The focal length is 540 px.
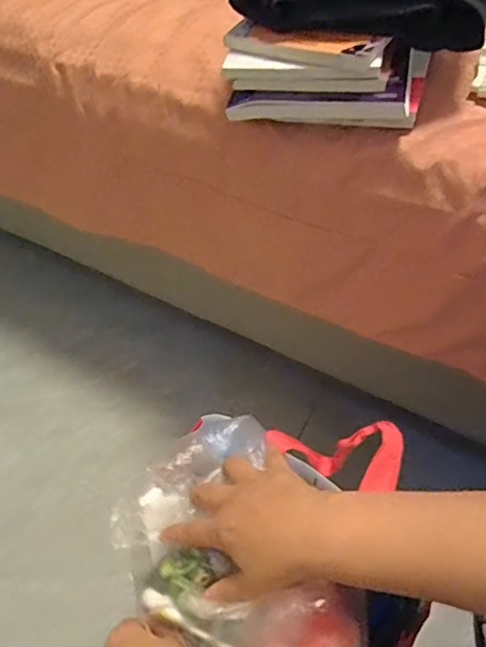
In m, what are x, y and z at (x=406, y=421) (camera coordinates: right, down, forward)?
(0.237, 0.144, 0.797)

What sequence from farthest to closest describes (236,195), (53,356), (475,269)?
(53,356), (236,195), (475,269)

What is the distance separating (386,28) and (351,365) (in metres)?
0.450

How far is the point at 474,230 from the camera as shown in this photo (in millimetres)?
505

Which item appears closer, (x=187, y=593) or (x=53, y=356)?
(x=187, y=593)

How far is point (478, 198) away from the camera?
491 millimetres

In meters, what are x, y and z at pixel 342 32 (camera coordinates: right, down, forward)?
(0.091, -0.269, 0.495)

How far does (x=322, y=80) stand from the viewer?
49.1cm

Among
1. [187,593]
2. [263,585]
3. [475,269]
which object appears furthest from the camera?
[475,269]

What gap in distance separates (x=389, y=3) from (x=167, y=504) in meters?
0.482

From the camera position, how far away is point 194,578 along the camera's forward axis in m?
0.425

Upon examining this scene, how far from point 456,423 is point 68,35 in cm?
71.7

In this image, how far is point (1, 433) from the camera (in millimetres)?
877

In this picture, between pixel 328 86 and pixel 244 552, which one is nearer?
pixel 244 552

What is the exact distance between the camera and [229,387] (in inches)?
34.52

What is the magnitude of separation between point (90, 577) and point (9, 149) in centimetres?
61.8

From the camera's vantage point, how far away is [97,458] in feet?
2.744

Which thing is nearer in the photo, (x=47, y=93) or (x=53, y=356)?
(x=47, y=93)

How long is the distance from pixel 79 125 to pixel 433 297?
1.587 feet

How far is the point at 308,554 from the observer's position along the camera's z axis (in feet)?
1.188

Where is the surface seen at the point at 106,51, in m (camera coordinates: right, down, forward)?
(-0.166, -0.328, 0.633)

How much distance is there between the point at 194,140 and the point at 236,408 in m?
0.427

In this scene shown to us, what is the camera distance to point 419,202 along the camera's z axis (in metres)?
0.516
